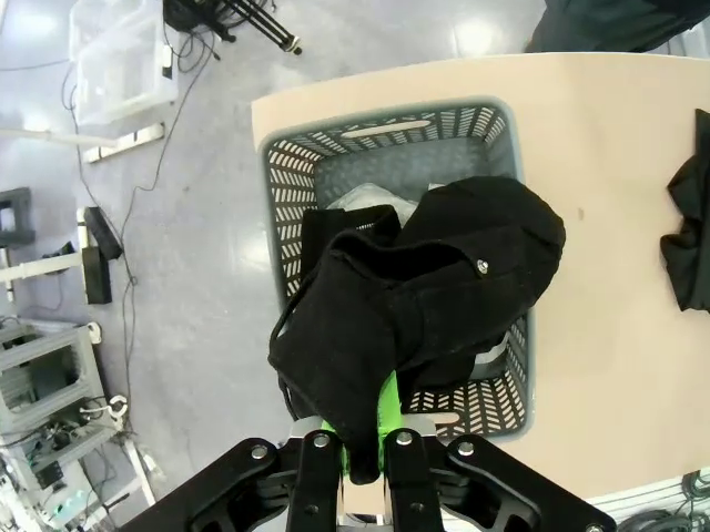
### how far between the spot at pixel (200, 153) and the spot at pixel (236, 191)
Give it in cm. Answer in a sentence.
The spot at pixel (200, 153) and the spot at pixel (236, 191) are 23 cm apart.

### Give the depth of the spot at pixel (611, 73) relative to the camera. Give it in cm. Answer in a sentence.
In camera coordinates, the spot at pixel (611, 73) has a depth of 36 cm.

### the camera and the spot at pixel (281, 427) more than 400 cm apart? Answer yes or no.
no

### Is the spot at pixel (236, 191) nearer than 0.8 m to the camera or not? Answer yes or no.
no

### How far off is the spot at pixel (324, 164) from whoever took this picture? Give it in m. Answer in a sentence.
The spot at pixel (324, 164) lies at roughly 0.45 m from the camera.

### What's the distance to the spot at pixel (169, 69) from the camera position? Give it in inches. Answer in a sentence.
Relative to the camera, the spot at pixel (169, 69) sits at a depth of 52 in.

